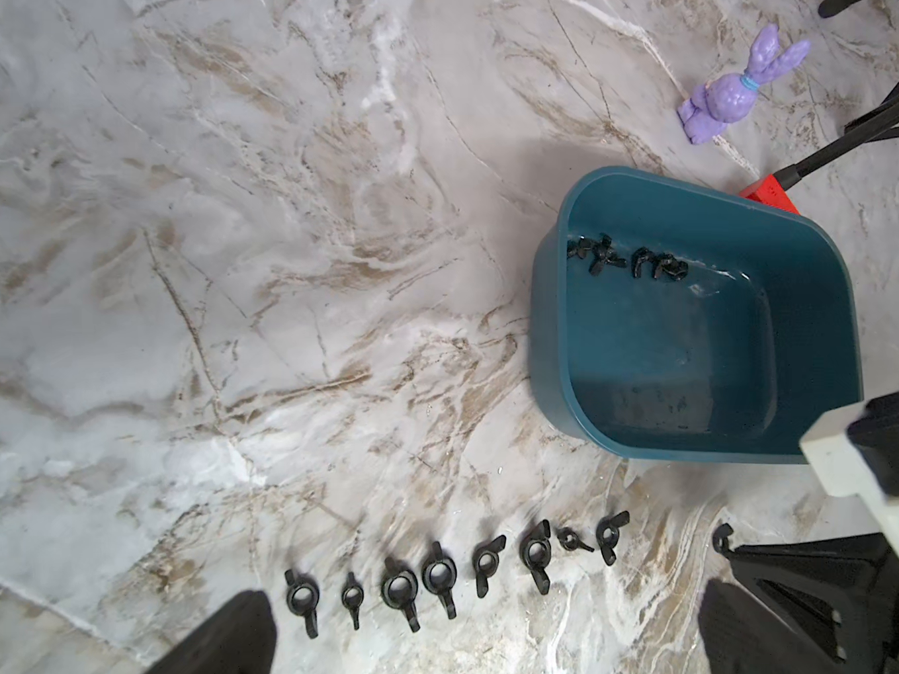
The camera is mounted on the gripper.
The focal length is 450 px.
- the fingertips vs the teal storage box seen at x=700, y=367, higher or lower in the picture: Lower.
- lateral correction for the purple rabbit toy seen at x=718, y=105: Right by 179 millimetres.
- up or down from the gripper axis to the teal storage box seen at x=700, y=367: Down.
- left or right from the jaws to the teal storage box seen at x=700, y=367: Right.
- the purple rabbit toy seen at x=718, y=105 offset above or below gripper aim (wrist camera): Up by 96 millimetres.
